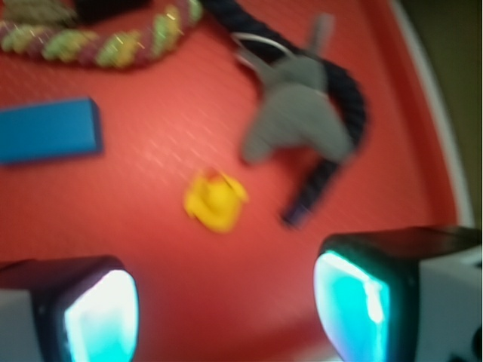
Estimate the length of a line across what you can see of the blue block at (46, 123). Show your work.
Real size: about 3.0 cm
Edges: (44, 104), (52, 158)
Apparent size = sqrt((52 - 44)^2 + (158 - 104)^2) = 55 px
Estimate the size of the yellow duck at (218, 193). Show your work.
Real size: about 3.1 cm
Edges: (202, 223), (228, 176)
Apparent size = sqrt((228 - 202)^2 + (223 - 176)^2) = 54 px
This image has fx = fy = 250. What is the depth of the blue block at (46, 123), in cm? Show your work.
Depth = focal length * real size / apparent size = 250 * 3.0 / 55 = 13.6 cm
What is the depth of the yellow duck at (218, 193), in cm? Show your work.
Depth = focal length * real size / apparent size = 250 * 3.1 / 54 = 14.4 cm
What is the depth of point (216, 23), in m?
0.164
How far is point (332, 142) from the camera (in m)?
0.128
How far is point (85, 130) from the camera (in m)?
0.132
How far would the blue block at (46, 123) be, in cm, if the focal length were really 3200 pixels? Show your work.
Depth = focal length * real size / apparent size = 3200 * 3.0 / 55 = 174.5 cm
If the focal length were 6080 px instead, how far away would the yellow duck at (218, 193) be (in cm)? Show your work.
Depth = focal length * real size / apparent size = 6080 * 3.1 / 54 = 349.0 cm
